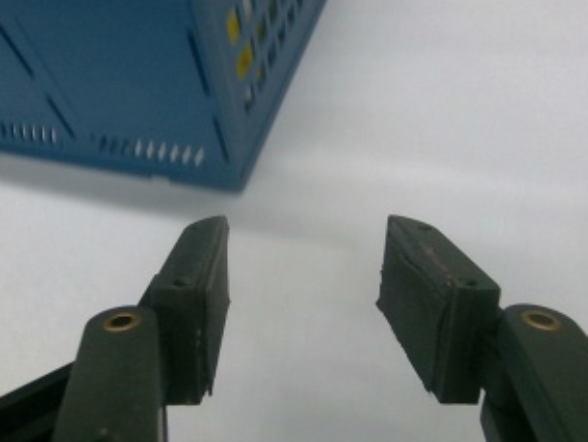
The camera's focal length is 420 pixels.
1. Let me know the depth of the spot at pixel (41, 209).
~20.3 centimetres
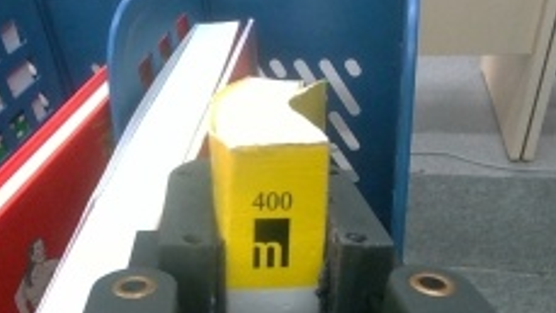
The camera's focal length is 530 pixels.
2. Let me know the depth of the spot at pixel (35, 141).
~14.1 centimetres
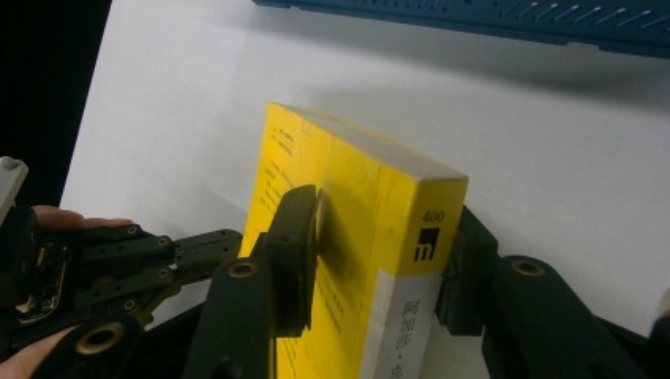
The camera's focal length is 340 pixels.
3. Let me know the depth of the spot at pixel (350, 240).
~9.1 centimetres
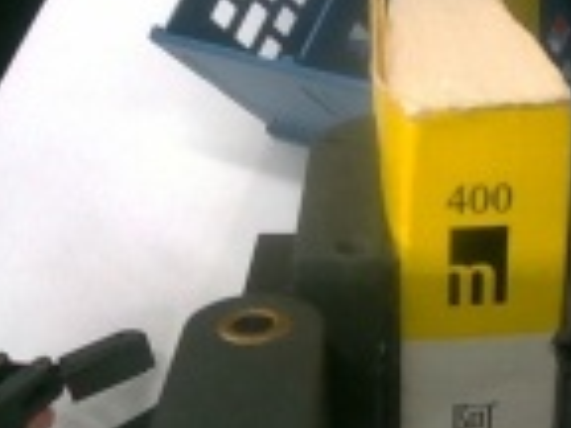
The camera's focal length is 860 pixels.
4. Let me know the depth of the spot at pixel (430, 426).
~8.7 centimetres
